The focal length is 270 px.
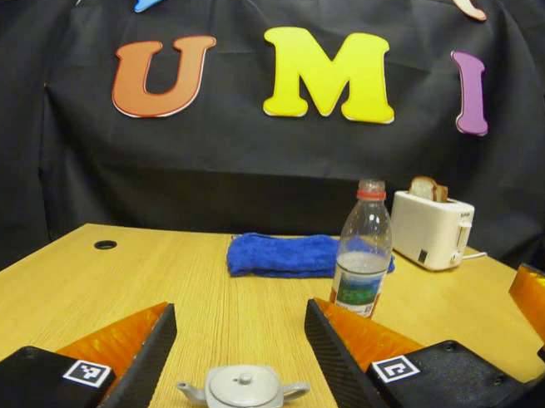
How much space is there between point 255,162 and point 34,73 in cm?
76.5

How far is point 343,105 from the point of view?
599 millimetres

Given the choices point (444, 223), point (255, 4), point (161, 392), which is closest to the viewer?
point (161, 392)

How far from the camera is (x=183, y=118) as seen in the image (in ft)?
1.988

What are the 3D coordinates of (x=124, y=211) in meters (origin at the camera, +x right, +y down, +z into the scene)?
(-0.396, 0.025, 0.637)

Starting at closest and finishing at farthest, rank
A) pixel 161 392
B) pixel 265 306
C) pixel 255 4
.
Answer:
pixel 161 392, pixel 265 306, pixel 255 4

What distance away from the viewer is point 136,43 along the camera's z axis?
57.1 centimetres

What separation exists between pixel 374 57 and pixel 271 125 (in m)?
0.359

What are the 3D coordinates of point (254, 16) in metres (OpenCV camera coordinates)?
(-0.031, -0.588, 0.562)

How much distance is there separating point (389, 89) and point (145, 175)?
0.682 meters

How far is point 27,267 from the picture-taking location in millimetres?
319

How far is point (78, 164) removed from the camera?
1.979 feet

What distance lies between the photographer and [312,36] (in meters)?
0.565

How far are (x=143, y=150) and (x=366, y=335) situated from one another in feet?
2.164

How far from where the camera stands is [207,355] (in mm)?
248

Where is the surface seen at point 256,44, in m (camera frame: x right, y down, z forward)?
(-0.028, -0.476, 0.583)

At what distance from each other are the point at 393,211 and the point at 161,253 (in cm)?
54.7

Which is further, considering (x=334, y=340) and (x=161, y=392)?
(x=161, y=392)

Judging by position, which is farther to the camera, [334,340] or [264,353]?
[264,353]

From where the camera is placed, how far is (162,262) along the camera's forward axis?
466 millimetres

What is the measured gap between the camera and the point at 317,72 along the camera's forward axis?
58.6 centimetres

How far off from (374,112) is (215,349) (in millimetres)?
647

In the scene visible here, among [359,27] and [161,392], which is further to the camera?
[359,27]
